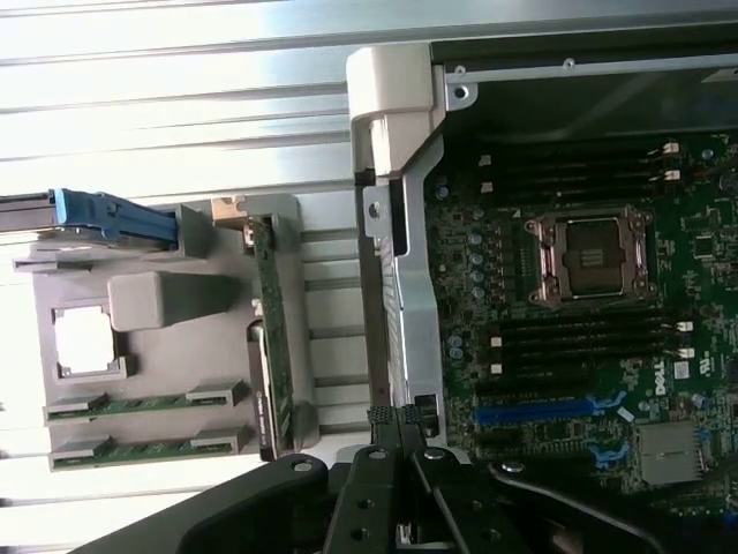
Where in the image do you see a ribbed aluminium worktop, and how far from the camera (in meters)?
(174, 94), 0.367 meters

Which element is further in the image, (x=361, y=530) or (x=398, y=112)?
(x=398, y=112)

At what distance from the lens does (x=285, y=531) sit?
9.4 cm

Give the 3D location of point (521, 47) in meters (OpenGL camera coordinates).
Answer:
(0.069, 0.105, -0.201)

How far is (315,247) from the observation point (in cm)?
37.1

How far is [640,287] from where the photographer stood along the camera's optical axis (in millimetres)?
352

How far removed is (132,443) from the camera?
0.363m

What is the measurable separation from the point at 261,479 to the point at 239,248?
28.8cm

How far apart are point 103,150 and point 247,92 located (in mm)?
127

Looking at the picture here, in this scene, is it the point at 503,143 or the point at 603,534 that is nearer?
the point at 603,534

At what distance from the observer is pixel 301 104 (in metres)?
0.369

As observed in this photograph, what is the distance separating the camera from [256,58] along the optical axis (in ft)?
1.205

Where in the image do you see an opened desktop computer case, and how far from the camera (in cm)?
[398, 151], 20.5 cm

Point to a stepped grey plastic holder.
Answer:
(151, 300)

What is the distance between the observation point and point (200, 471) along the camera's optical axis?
0.370 meters

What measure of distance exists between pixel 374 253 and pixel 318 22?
0.196 meters

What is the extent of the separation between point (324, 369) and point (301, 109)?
214mm

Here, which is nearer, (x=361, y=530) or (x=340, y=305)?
(x=361, y=530)

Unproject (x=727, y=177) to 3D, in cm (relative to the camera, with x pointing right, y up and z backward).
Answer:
(28.1, 8.3, -35.1)

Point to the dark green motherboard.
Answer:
[577,382]

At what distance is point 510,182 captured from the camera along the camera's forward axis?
13.85 inches

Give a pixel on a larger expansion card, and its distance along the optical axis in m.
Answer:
(271, 313), 0.307 m

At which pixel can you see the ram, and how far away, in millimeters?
(144,404), 350 millimeters
